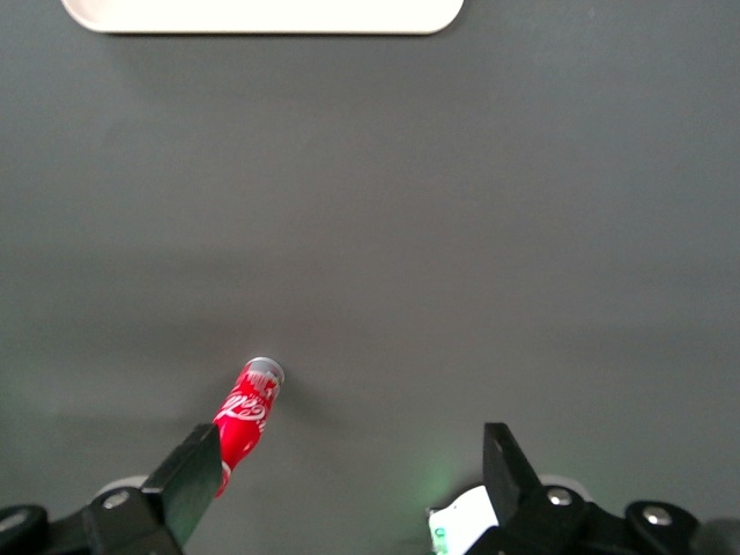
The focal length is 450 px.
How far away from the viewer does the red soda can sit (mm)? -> About 459 millimetres.
